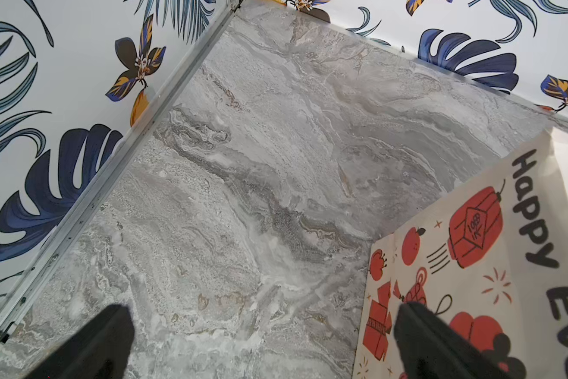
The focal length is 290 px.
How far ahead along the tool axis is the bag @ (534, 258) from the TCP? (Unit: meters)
0.062
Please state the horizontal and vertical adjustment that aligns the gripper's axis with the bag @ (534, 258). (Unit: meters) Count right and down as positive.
0.155, 0.036
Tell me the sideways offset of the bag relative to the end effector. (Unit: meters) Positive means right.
0.155
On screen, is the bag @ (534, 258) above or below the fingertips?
above
